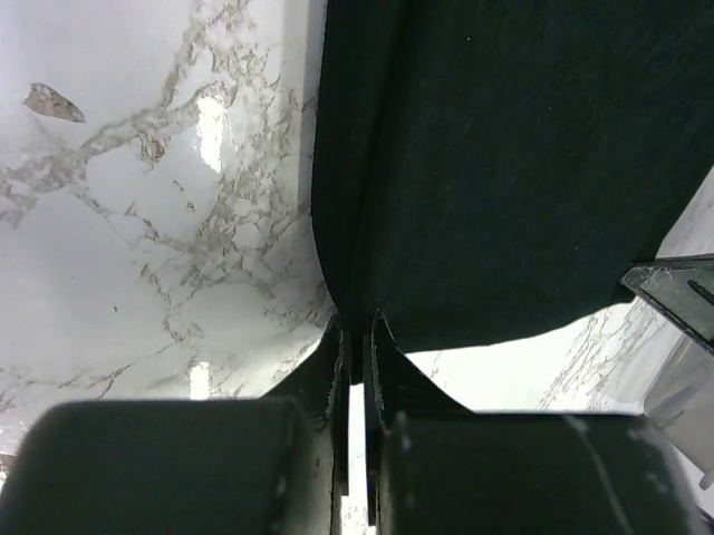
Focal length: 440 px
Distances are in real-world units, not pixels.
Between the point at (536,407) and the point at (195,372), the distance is 0.258 m.
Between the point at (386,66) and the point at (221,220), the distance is 0.059 m.
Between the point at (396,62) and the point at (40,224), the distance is 0.092 m.
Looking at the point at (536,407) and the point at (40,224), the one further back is the point at (536,407).
